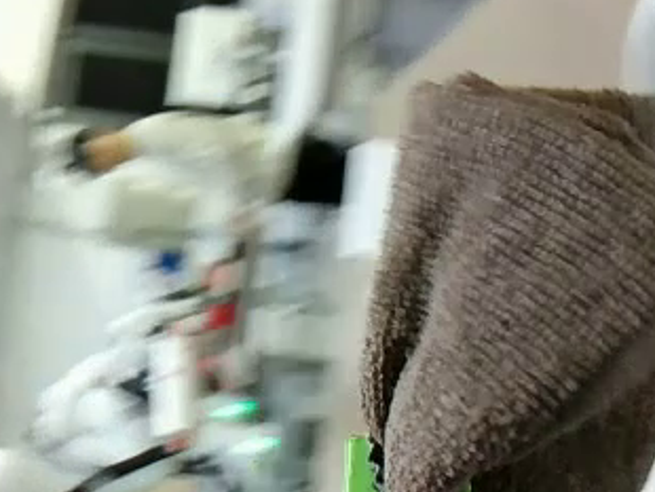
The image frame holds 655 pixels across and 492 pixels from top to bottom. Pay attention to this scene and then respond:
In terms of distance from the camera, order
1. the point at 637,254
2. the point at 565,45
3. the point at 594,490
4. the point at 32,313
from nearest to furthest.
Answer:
the point at 637,254, the point at 594,490, the point at 565,45, the point at 32,313

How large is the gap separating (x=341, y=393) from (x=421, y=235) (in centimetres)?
97.4

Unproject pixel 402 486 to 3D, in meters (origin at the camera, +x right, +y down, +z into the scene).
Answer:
(0.012, 0.036, 0.113)

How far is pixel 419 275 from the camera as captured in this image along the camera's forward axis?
127mm

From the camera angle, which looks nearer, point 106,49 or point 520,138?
point 520,138

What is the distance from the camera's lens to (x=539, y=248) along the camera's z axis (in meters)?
0.11

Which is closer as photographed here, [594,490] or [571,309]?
[571,309]

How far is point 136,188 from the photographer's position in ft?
17.62

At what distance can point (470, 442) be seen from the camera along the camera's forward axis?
0.358ft

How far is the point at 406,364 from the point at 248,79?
16.735ft

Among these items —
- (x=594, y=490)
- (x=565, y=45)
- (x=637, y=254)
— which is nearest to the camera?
(x=637, y=254)

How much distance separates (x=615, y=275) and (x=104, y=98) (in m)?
5.87

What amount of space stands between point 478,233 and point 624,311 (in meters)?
0.03

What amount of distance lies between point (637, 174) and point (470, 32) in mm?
660

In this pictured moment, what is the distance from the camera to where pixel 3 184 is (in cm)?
518.6

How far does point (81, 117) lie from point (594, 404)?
230.78 inches

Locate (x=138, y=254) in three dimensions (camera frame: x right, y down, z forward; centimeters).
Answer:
(-133.7, 5.8, 535.3)

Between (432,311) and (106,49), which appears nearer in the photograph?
(432,311)

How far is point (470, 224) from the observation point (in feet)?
0.39

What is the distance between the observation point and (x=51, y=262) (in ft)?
17.11

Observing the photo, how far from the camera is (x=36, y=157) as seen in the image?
526.1 cm

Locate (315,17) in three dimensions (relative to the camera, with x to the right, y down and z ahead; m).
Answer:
(-0.023, -0.576, 1.892)

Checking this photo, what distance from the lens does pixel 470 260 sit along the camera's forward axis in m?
0.12
